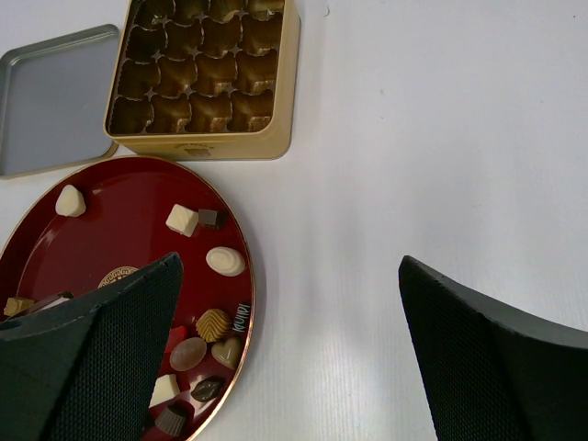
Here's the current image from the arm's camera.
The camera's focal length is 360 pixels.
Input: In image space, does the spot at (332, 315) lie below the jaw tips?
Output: Yes.
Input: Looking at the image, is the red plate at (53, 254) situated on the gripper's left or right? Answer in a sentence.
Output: To line up with the red plate at (53, 254), the gripper must shift left.
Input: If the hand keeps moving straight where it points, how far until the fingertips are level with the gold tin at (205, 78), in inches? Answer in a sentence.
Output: In the pointing direction, the distance still to close between the jaws and the gold tin at (205, 78) is 10.9 inches.
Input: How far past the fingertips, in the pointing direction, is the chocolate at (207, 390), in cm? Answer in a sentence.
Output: The remaining forward travel before the fingers are even with the chocolate at (207, 390) is 0.6 centimetres.
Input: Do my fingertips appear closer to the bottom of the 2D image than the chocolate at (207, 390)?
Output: No.
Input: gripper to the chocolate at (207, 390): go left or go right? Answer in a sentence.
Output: The side of the gripper that the chocolate at (207, 390) is on is the left.
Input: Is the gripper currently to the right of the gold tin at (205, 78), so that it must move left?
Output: yes
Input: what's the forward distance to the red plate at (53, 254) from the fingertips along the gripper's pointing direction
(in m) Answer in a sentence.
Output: To be level with the red plate at (53, 254), the gripper must still advance 0.144 metres.
